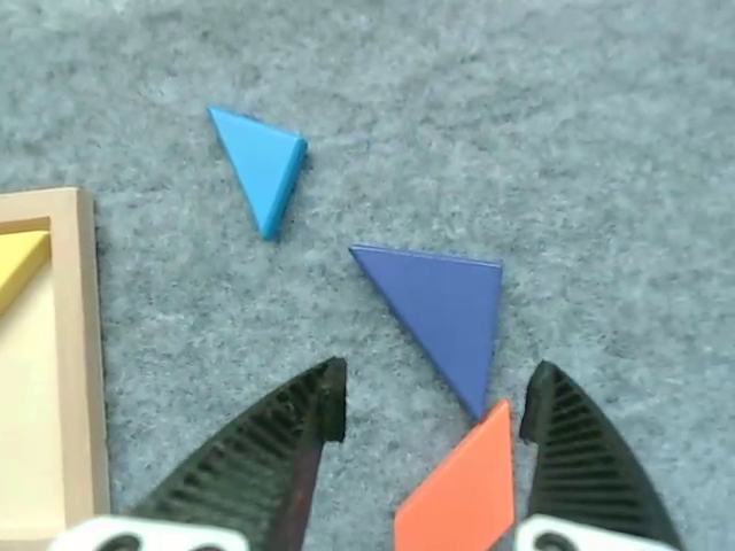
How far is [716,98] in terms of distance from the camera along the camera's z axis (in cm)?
16.0

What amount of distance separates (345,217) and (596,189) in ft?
0.260

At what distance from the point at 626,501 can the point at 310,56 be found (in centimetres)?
15.5

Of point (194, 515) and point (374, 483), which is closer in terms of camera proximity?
point (194, 515)

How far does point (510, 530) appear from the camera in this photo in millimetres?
158

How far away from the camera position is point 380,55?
0.562 feet

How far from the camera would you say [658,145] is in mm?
161

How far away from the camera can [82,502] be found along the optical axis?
0.162 meters

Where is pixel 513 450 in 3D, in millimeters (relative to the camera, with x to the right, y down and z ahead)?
(41, 53, 159)

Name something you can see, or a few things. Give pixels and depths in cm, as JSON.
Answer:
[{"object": "light blue triangle", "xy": [261, 161], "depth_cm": 16.3}, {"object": "dark blue triangle", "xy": [443, 303], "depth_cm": 15.4}, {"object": "orange parallelogram", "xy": [465, 488], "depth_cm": 15.1}]

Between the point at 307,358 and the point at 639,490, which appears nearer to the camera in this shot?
the point at 639,490

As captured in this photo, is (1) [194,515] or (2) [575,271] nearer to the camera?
(1) [194,515]

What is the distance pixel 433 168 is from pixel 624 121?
0.061 metres

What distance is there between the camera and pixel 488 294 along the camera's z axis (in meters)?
0.153

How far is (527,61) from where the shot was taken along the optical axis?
16.7 cm

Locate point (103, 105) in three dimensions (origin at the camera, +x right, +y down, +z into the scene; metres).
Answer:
(-0.096, -0.059, 0.180)

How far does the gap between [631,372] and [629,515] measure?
3.40 inches

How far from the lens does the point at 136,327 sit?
17.3cm
